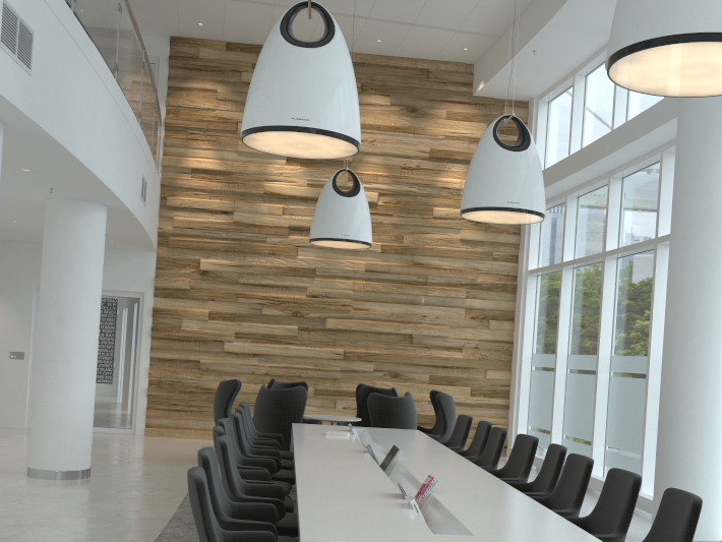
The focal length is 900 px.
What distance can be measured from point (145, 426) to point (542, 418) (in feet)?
21.6

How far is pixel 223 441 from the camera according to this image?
19.2 ft

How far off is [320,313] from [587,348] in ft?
15.3

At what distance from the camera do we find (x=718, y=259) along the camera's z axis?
810cm

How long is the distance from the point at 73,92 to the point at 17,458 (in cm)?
574

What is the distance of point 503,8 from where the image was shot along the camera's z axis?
1334 cm

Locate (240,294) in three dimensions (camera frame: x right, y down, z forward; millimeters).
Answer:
(-2022, 402, 15276)

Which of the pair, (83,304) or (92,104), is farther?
(83,304)

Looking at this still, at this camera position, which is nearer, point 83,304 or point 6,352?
point 83,304

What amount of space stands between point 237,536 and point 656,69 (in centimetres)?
317

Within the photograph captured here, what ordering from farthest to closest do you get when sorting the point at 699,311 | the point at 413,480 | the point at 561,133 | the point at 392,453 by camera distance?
the point at 561,133 > the point at 699,311 > the point at 392,453 > the point at 413,480

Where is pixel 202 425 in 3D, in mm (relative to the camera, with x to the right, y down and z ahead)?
(-2658, 2598, 15088)

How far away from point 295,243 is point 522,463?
27.5 ft

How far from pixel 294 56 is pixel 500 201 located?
10.4ft

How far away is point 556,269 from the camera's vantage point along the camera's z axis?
14.2m

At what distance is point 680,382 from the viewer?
8099 mm

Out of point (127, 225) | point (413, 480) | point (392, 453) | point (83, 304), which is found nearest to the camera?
point (413, 480)

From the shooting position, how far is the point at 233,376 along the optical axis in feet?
49.8

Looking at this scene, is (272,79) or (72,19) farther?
(72,19)

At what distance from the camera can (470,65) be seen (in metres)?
15.9

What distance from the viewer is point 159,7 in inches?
567

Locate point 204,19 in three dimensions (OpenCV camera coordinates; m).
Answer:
(-2.45, -3.93, 14.76)

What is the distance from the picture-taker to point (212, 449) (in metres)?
5.39
